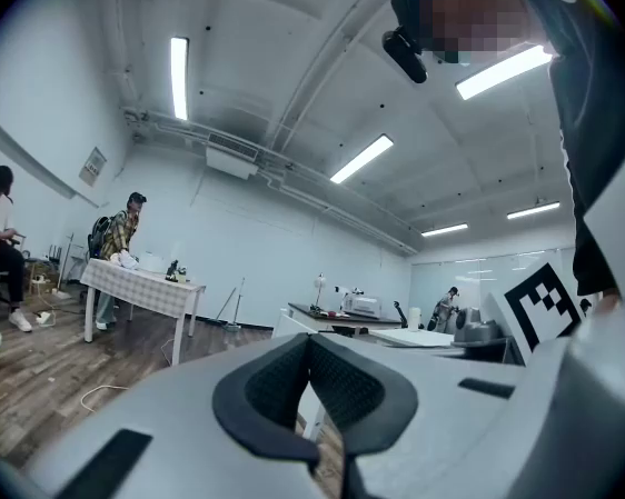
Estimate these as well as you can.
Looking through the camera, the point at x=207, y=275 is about 275.0cm away.
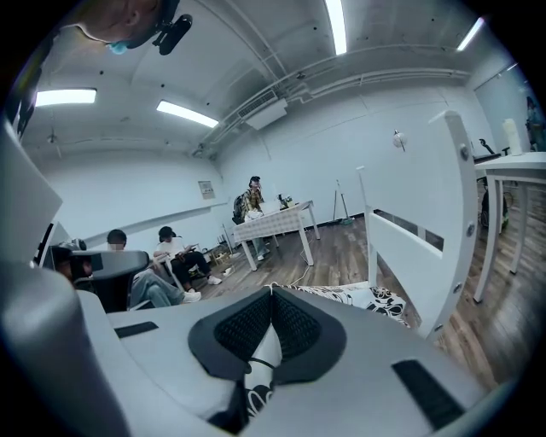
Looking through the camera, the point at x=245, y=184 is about 364.8cm away.
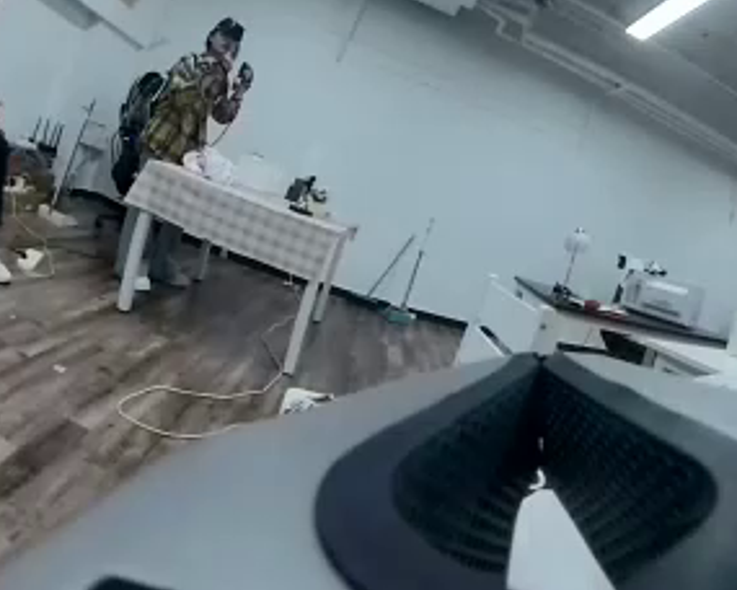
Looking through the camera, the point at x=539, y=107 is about 338.1cm away.
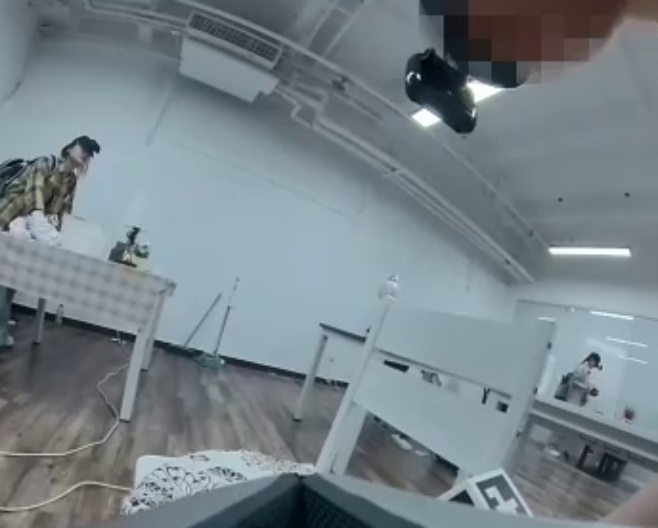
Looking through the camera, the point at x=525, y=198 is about 465.2cm away.
